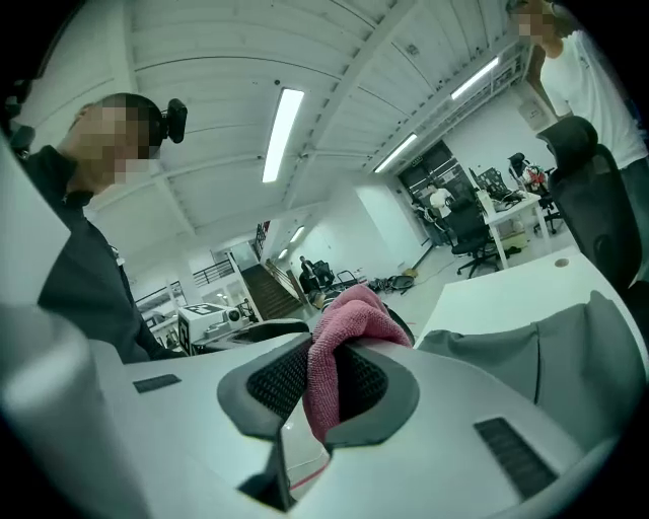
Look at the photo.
1. From the camera's point of view, is point 210,146 or point 329,173 farther away?
I'd go with point 329,173.
2. What is the distance between the camera and point 355,176? Round it.
The camera is 3.6m from point 355,176.
3. Which one is closer to the lens, point 318,174 or point 370,262, in this image?
I'd say point 318,174.
4. How far is point 303,144 from where the picture was taken? Round it.
It's roughly 2.1m from the lens.
5. Range to point 363,228? Round it.
About 3.6m from the camera.
6. How far is it from point 370,262 over to point 210,146? Round it.
Estimated: 3.7m.
